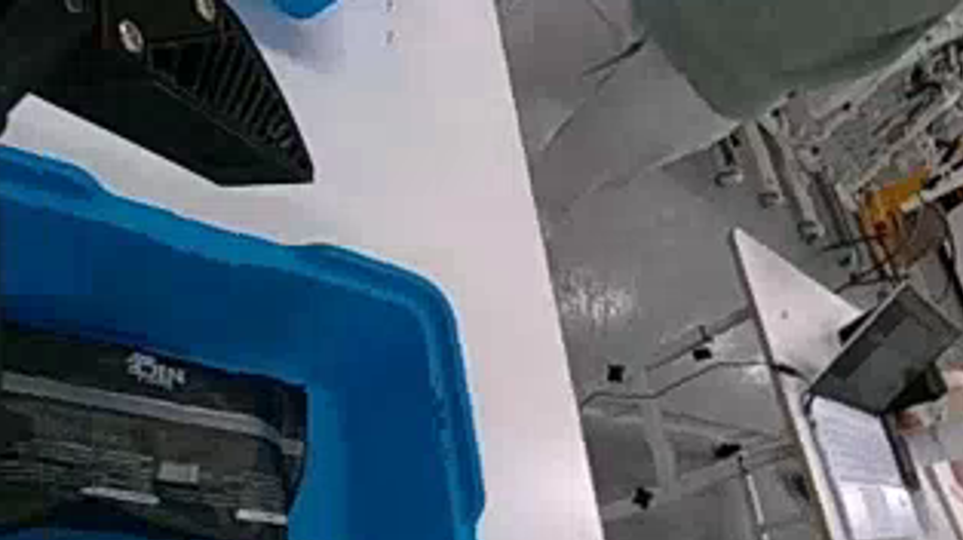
[request] Let me know the depth of the blue bin at 308,314.
(a) 0.223 m (b) 0.316 m (c) 0.448 m
[reply] (b)
[request] Estimate how far from the lens the black package at 161,449 is.
(a) 0.062 m (b) 0.257 m (c) 0.126 m
[reply] (b)
[request] What's the physical length of the black package at 161,449?
(a) 0.229 m (b) 0.109 m (c) 0.052 m
[reply] (b)
